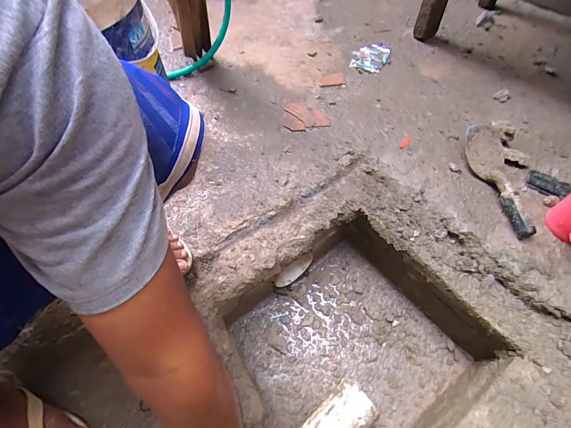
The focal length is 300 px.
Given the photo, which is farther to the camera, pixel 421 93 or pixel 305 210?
pixel 421 93

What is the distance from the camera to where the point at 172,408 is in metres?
0.28

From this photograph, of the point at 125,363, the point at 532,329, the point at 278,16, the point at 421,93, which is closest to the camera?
the point at 125,363

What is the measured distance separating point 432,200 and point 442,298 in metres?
0.20

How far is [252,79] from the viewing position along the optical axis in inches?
33.15

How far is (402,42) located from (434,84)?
221mm

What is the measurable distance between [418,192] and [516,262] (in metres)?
0.21

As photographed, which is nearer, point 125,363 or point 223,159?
point 125,363

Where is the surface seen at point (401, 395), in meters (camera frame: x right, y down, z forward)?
(0.250, 0.391, 0.656)

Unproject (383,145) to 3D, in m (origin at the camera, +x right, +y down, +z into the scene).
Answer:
(0.232, -0.163, 0.721)

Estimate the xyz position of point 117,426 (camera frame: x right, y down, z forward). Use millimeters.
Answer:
(-257, 325, 464)

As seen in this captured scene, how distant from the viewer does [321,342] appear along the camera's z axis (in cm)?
72.0

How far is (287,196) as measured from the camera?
65.8 centimetres

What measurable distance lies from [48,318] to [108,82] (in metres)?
0.57

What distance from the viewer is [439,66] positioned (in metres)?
0.86

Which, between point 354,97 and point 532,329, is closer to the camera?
point 532,329

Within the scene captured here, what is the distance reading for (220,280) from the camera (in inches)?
23.65

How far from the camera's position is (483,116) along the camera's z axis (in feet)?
2.46

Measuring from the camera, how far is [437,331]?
71.7 cm

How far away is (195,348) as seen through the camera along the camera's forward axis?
0.855 feet

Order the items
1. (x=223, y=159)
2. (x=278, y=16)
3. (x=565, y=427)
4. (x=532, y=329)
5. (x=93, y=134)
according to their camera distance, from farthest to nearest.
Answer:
(x=278, y=16)
(x=223, y=159)
(x=532, y=329)
(x=565, y=427)
(x=93, y=134)

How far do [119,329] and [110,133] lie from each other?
0.14m

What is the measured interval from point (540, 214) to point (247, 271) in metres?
0.60
